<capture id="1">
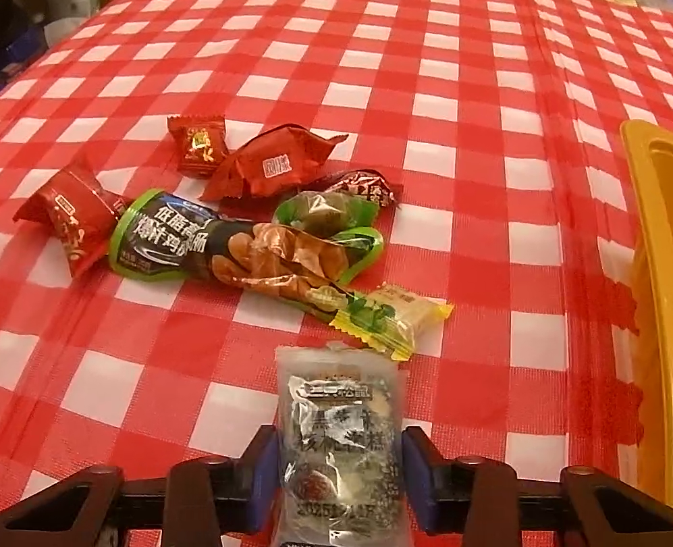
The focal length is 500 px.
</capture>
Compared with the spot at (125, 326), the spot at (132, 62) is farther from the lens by 15.7cm.
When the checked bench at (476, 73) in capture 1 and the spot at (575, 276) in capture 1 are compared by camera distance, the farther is the checked bench at (476, 73) in capture 1.
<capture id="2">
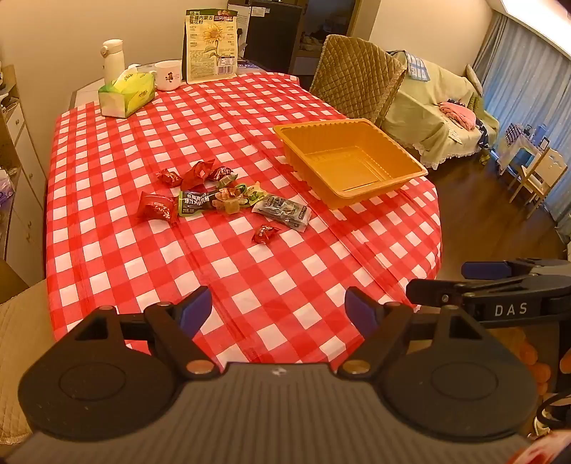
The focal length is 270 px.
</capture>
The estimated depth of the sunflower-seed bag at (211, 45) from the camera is 71.5cm.
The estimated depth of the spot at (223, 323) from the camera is 29.5cm.
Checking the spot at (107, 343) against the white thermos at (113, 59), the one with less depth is the spot at (107, 343).
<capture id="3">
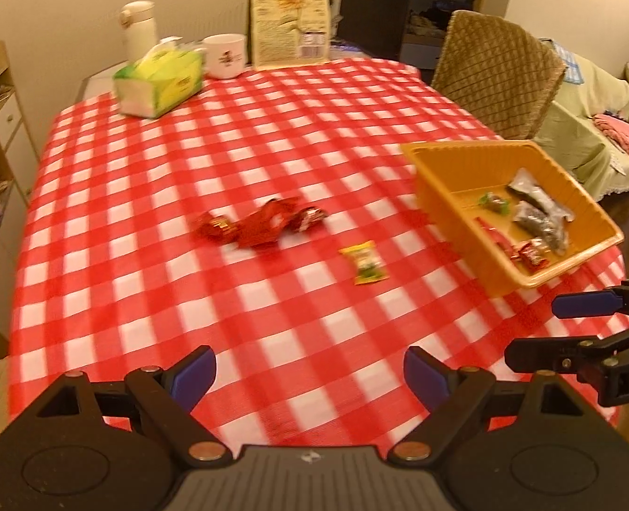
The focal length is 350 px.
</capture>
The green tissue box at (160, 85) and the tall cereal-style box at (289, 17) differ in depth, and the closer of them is the green tissue box.
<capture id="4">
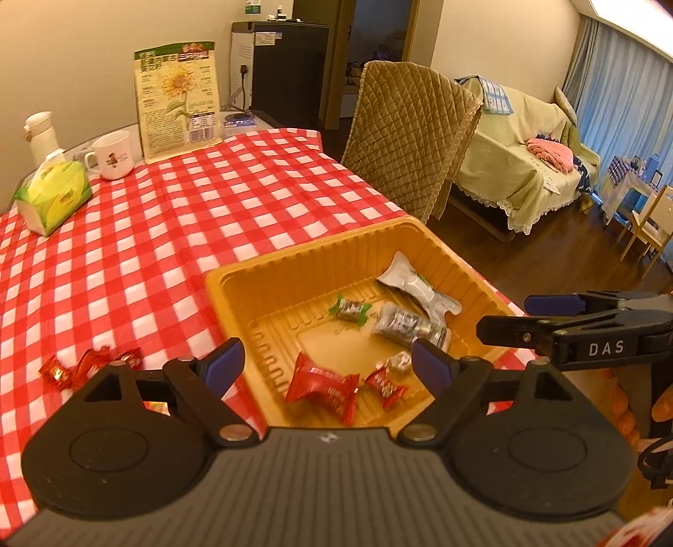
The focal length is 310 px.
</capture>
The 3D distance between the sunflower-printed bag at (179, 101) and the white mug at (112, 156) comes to 19.7cm.
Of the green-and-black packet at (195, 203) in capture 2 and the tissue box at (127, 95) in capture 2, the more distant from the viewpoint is the tissue box.
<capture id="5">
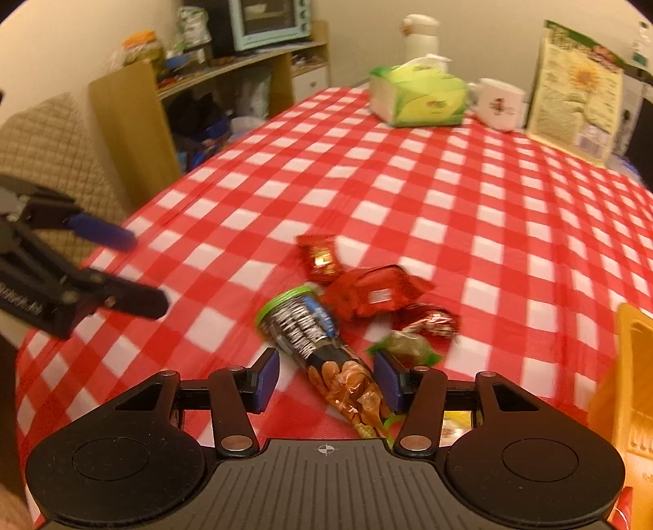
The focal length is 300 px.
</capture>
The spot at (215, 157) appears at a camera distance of 38.3cm.
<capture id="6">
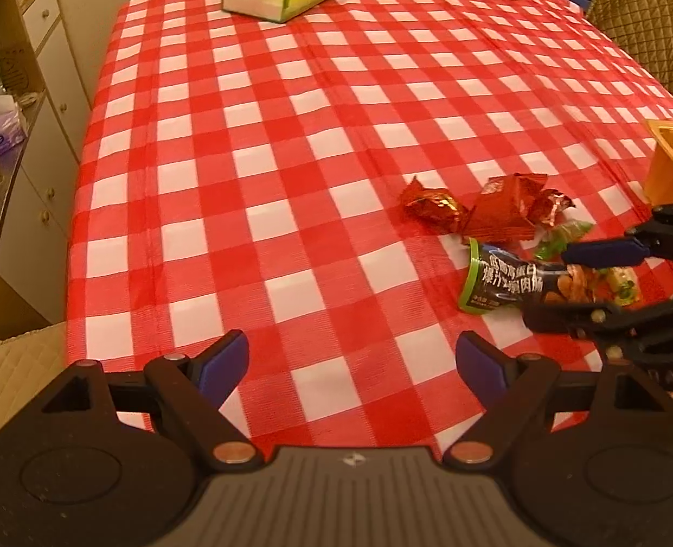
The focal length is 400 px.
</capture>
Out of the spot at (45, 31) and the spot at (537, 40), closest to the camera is the spot at (537, 40).
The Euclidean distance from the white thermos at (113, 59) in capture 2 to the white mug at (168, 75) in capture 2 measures 18.5cm.
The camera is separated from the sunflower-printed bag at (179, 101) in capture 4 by 57.3cm.
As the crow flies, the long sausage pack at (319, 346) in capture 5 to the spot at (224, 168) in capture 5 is 28.2cm.
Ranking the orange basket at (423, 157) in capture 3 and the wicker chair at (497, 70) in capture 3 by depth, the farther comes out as the wicker chair.
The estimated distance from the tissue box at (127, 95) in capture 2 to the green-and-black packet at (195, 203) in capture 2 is 39.8cm.
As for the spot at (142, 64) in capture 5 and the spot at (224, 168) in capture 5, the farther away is the spot at (142, 64) in capture 5.
